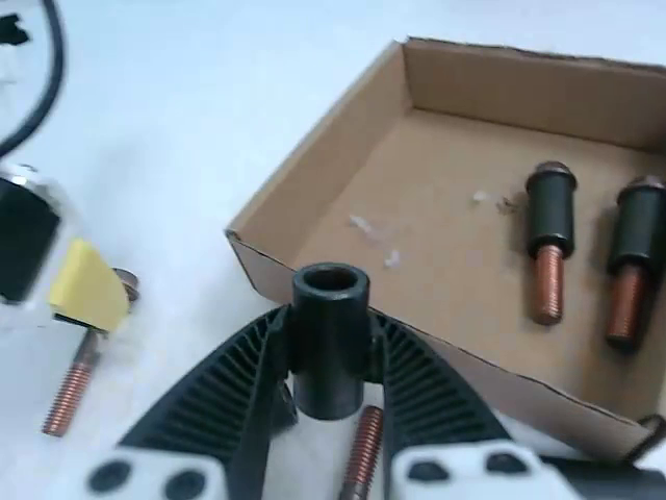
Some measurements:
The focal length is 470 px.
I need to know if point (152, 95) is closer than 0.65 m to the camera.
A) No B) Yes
B)
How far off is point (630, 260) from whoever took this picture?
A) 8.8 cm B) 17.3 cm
B)
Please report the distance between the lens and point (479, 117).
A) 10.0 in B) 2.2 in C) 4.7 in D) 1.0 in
A)
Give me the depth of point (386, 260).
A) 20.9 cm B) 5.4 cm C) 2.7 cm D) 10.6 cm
A)
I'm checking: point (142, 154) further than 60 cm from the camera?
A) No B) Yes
A)
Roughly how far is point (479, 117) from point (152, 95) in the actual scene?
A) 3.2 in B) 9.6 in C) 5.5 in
B)
